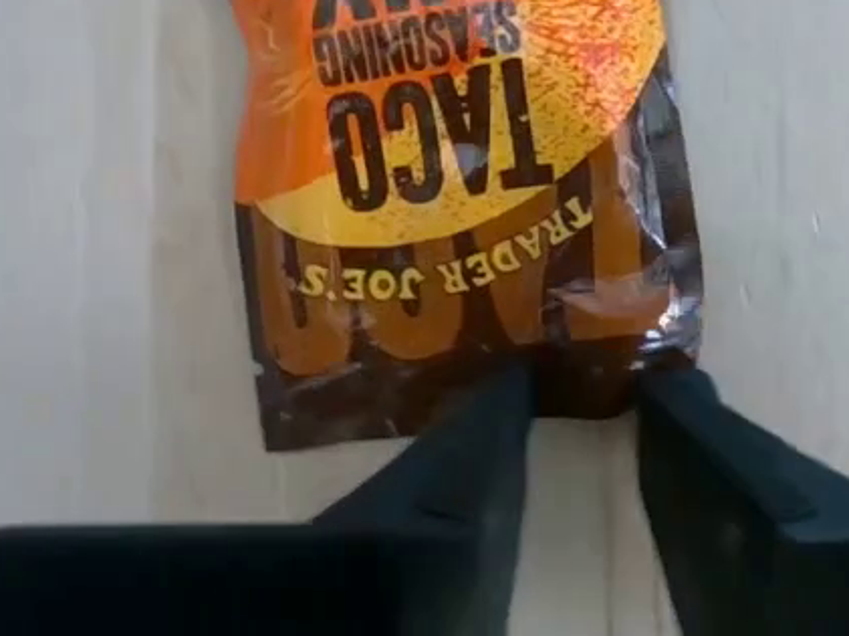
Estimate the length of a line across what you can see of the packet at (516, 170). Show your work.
True size ≈ 6.2 cm
Opposite edges: (236, 199), (681, 153)
Size in the image = √((681 - 236)² + (199 - 153)²) = 447 px
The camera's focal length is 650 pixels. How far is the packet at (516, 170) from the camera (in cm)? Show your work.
Distance = focal length × true size / size in the image = 650 × 6.2 / 447 = 9.0 cm
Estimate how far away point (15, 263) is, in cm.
9.7
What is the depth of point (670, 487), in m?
0.083
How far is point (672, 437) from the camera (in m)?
0.082
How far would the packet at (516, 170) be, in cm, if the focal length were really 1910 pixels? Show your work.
Distance = focal length × true size / size in the image = 1910 × 6.2 / 447 = 26.5 cm
